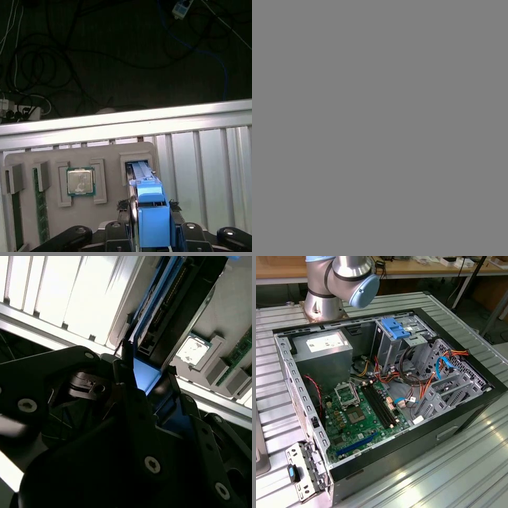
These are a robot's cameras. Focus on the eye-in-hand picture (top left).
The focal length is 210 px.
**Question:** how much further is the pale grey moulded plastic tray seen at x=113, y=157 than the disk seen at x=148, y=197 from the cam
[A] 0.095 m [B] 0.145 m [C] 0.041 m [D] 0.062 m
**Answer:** [B] 0.145 m

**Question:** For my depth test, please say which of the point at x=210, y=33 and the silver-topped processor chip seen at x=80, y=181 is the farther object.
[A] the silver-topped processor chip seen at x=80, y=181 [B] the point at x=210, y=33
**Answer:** [B] the point at x=210, y=33

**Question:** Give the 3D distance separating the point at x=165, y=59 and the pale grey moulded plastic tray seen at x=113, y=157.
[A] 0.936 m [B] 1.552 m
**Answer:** [A] 0.936 m

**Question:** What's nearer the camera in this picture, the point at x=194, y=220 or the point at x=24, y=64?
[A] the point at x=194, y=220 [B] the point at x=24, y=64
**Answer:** [A] the point at x=194, y=220

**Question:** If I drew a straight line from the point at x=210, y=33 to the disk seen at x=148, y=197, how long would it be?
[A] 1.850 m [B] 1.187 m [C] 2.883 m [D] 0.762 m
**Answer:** [B] 1.187 m

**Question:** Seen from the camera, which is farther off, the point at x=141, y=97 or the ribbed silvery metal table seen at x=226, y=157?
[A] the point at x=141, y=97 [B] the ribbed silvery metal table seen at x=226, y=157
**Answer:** [A] the point at x=141, y=97

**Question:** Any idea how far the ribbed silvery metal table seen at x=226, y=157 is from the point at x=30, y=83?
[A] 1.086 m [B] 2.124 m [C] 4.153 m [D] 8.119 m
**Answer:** [A] 1.086 m

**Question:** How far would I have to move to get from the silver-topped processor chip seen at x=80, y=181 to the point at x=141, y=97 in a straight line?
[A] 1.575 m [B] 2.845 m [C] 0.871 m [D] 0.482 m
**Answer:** [C] 0.871 m

